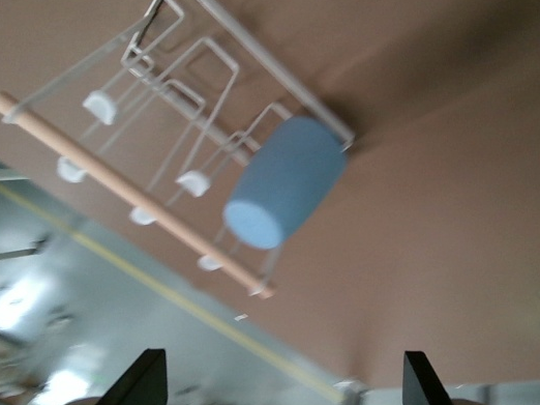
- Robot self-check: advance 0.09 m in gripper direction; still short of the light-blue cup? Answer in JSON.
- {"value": true}
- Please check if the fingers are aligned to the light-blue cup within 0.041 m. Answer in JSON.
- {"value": false}
